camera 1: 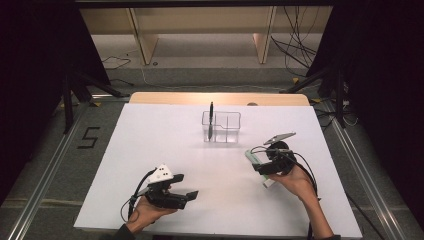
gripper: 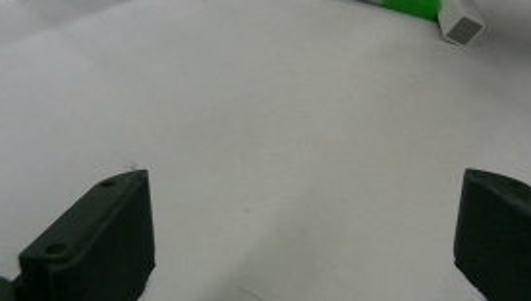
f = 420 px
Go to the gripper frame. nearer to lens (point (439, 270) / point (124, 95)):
point (439, 270)
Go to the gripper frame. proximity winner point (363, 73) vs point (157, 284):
point (157, 284)
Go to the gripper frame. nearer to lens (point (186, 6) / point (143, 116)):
point (143, 116)
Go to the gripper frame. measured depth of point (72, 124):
17.5 cm
